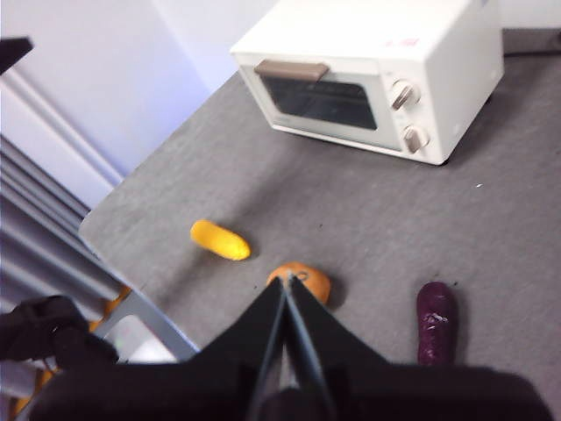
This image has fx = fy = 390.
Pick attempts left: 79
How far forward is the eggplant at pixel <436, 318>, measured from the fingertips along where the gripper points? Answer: 239 millimetres
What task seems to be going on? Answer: The gripper seems to be reaching toward the orange object to pick it up.
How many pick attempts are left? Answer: There are 79 pick attempts left.
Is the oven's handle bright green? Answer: No, it's brown.
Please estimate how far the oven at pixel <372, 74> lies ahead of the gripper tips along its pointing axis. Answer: 423 millimetres
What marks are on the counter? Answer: Small pale specks
